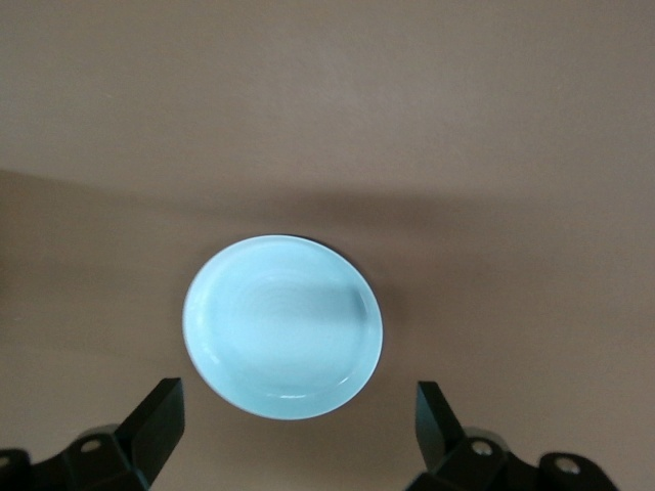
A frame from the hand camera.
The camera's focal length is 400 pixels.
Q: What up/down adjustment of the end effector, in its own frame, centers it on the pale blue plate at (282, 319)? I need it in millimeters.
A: down: 32 mm
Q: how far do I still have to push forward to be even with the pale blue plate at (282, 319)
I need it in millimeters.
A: ~206 mm
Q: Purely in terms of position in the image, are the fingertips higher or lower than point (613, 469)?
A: higher
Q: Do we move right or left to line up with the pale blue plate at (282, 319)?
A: left
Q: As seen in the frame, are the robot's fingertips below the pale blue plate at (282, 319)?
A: yes
